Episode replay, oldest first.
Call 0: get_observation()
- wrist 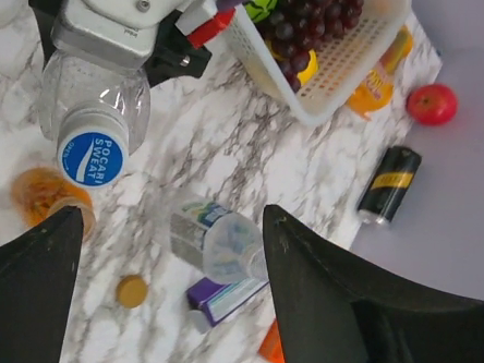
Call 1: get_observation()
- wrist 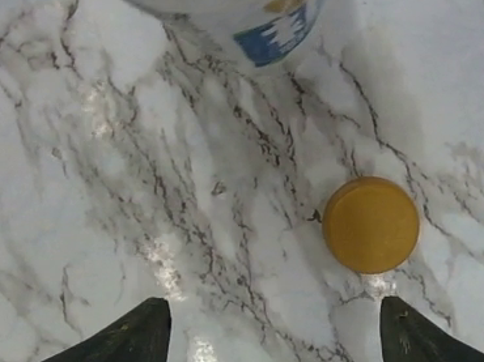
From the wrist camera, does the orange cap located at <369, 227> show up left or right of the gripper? For the orange cap located at <369, 227>, it's right.
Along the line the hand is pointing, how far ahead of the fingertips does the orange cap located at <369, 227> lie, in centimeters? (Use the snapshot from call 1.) I'd say 6 centimeters.
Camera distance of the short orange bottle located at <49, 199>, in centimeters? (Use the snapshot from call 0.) Its depth is about 38 centimeters.
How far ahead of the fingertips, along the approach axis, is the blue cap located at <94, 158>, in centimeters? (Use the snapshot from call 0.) 3 centimeters or so.
